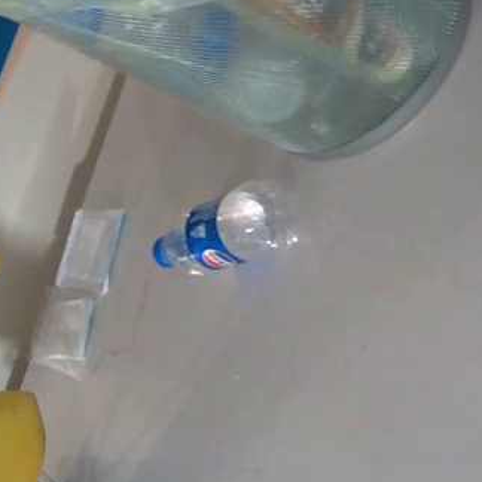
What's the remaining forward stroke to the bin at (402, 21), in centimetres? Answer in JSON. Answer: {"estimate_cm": 32.4}
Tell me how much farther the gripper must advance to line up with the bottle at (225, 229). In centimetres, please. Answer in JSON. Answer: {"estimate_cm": 31.9}
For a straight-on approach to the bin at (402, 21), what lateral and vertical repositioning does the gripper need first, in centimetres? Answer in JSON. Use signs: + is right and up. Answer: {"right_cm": 6.4, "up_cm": 1.4}
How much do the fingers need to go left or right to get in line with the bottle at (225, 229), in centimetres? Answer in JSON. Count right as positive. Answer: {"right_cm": -5.8}
